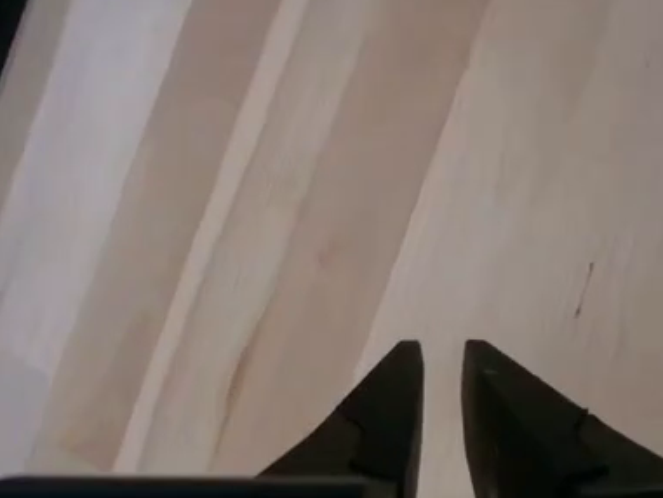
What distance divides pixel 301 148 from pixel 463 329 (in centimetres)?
10.7

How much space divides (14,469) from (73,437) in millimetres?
39

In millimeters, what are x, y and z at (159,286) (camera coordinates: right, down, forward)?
(-80, 18, 273)

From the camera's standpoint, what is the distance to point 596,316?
203mm

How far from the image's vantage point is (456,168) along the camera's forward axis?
229 mm

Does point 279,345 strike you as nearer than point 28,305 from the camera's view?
Yes

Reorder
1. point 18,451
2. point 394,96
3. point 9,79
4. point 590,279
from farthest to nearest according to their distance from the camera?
point 9,79
point 18,451
point 394,96
point 590,279

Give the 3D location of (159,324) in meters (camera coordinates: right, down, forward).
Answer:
(-0.079, 0.036, 0.270)

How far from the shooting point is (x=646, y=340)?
19.5 cm

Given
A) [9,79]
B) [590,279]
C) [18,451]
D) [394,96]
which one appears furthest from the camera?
[9,79]

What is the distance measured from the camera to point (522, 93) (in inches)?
8.81

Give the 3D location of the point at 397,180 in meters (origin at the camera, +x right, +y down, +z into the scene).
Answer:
(0.028, -0.029, 0.238)

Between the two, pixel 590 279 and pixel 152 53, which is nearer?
pixel 590 279

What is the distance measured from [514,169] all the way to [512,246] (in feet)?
0.102

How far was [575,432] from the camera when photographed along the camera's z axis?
0.064m

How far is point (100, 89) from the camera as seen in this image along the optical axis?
30.0 centimetres

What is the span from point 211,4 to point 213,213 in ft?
0.336

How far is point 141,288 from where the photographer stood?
0.905ft

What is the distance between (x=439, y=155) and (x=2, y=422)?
25.2 cm

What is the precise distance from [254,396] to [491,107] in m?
0.159

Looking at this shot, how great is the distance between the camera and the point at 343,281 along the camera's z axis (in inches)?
9.47

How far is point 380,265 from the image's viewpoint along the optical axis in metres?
0.236

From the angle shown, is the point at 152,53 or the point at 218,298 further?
the point at 152,53
